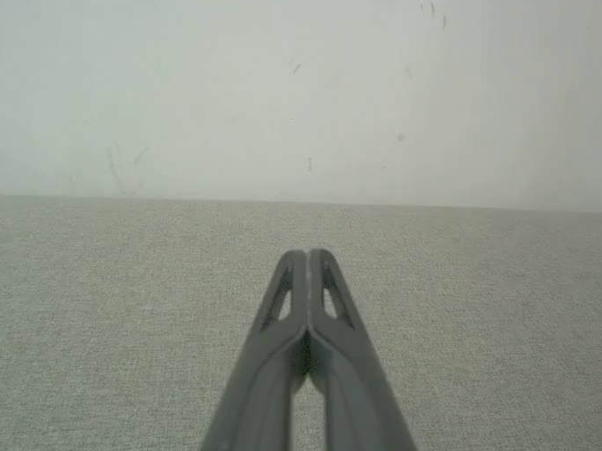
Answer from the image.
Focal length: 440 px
Q: does the camera sit more than 20 cm from point (100, 253)
Format: JSON
A: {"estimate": true}
Q: does the camera sit more than 34 cm from point (227, 355)
Format: JSON
A: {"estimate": false}
Q: does the camera sit more than 100 cm from point (358, 42)
Format: JSON
A: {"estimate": false}
